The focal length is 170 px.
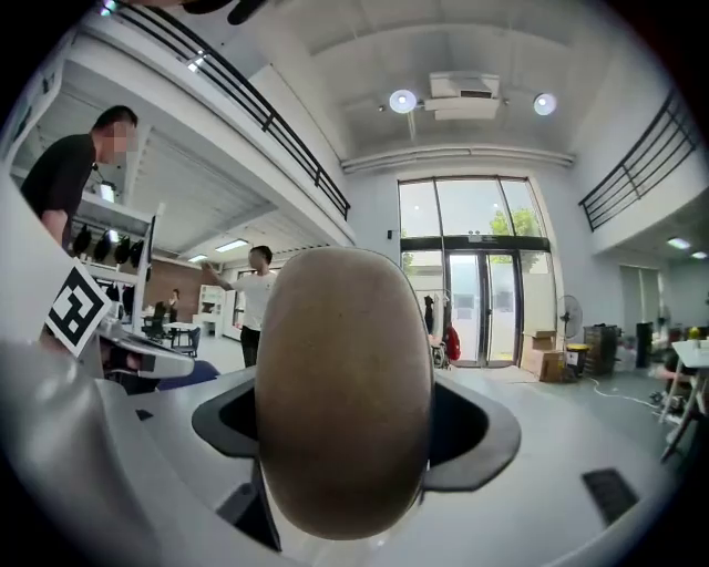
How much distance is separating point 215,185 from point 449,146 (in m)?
4.577

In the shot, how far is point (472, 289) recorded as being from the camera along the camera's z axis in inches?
117.11

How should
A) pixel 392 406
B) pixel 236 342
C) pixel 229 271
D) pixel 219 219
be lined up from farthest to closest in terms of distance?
pixel 229 271, pixel 236 342, pixel 219 219, pixel 392 406

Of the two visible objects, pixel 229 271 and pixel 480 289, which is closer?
pixel 480 289

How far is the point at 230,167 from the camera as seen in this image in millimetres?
1199

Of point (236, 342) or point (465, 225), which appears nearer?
point (465, 225)

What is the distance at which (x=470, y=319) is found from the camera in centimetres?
289.3

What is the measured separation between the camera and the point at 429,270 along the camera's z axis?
3.311m

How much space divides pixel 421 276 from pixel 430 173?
268.9 cm

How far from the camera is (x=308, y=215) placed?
2.237 metres

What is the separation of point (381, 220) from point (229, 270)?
17.588 ft

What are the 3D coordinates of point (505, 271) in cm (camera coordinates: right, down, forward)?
(326.8, -33.9, 275.7)

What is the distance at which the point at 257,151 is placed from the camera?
1.309m

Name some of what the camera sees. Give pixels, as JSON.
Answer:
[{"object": "glasses case", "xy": [345, 400]}]

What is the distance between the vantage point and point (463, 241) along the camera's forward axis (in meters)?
3.128

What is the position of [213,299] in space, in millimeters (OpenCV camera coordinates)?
(-4572, 387, 4648)

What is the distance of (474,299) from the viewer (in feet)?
9.602

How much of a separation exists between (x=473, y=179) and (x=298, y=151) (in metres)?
4.079
